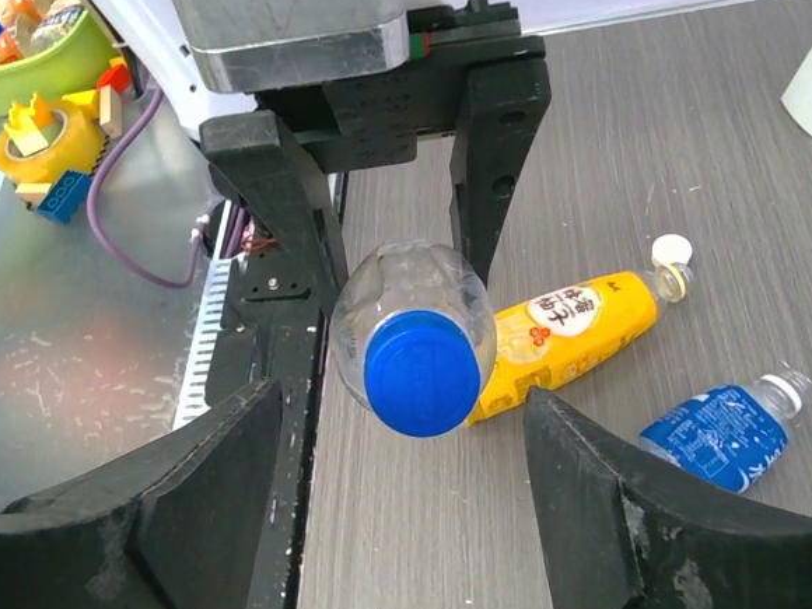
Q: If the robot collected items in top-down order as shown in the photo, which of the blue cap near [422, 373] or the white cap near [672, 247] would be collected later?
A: the blue cap
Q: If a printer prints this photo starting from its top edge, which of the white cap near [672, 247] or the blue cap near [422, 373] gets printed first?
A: the white cap
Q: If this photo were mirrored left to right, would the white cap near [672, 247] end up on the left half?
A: yes
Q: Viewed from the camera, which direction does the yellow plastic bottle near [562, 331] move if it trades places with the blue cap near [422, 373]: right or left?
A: left
